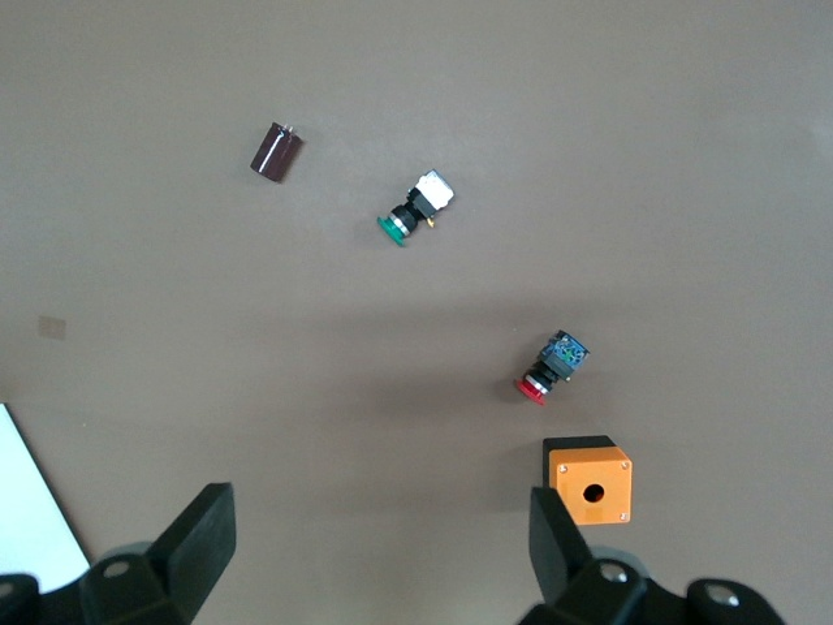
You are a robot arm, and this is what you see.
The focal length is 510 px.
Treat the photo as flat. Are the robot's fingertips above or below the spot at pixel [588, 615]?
Above
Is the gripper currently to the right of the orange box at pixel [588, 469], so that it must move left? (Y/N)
N
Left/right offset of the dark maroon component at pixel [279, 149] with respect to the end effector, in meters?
0.124m to the left
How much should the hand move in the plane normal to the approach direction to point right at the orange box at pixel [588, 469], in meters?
0.187m to the right / 0.138m down
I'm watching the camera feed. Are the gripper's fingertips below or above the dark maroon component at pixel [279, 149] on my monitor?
Below
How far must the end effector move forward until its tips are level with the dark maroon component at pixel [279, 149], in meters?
Approximately 0.356m
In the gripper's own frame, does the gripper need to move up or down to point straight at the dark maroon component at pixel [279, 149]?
Up
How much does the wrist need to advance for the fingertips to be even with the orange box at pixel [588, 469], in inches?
Approximately 13.1in
